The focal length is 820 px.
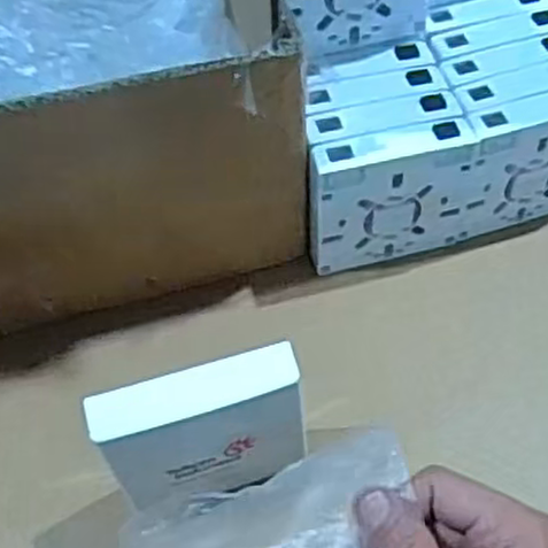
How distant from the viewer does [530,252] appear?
48.9 cm

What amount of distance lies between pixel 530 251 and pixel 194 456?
0.808 feet

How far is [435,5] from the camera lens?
482mm

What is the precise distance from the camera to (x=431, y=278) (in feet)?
1.559

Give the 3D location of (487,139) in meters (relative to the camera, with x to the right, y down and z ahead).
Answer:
(0.113, -0.071, 0.427)

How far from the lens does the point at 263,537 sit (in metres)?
0.321

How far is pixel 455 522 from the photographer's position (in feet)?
1.032

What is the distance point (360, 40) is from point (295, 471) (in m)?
0.247

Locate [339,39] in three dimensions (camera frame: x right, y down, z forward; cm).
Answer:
(3.7, -12.8, 45.5)

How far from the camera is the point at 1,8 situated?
470mm

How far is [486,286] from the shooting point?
47.3 centimetres

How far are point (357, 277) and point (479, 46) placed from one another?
0.149 meters

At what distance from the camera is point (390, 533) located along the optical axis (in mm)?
304

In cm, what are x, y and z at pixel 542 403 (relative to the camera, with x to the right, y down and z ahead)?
(14.4, 7.0, 42.6)

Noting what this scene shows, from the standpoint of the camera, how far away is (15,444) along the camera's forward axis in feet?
1.383

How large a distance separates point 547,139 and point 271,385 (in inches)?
8.55

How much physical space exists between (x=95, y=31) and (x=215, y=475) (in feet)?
0.822
